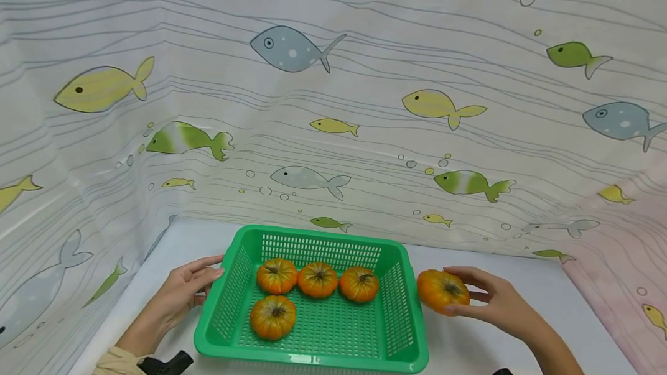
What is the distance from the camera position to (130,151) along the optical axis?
41.8cm

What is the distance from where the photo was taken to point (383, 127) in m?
0.54

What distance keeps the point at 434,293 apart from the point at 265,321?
281 millimetres

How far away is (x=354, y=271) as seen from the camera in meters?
0.59

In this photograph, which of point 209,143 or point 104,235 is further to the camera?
point 209,143

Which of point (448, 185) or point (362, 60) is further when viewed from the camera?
point (448, 185)

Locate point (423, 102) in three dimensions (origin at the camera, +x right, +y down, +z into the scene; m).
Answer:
(0.157, -0.165, 0.513)

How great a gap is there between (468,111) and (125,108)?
0.53m

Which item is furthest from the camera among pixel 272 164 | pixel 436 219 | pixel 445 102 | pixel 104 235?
pixel 436 219

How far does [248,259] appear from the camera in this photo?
23.16 inches

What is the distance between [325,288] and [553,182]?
516 mm

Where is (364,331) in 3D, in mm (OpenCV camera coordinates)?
(58, 303, 548)

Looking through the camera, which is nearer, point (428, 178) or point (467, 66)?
point (467, 66)

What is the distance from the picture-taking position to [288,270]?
1.870 ft

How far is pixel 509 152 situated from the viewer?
1.879 feet

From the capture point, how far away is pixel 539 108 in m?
0.52

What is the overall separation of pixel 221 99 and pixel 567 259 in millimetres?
935

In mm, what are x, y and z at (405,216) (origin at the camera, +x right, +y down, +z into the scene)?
(168, 75, 682)

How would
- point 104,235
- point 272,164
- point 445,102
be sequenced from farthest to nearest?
1. point 272,164
2. point 445,102
3. point 104,235

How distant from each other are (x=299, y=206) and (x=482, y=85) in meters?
0.44

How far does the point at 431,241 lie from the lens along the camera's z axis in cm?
74.1

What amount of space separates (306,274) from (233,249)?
15.1 cm

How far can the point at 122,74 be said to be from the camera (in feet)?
1.15
